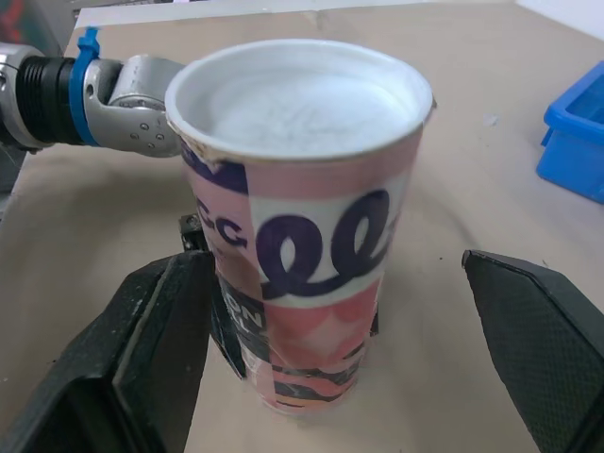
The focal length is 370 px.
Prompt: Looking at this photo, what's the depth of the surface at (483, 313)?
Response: 9.3 cm

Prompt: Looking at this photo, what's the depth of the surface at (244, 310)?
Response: 11.4 cm

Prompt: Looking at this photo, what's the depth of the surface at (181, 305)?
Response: 6.9 cm

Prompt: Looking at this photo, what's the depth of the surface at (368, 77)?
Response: 10.5 cm

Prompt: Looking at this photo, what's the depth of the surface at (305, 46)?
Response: 10.9 cm

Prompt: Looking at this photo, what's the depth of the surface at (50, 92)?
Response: 23.7 cm

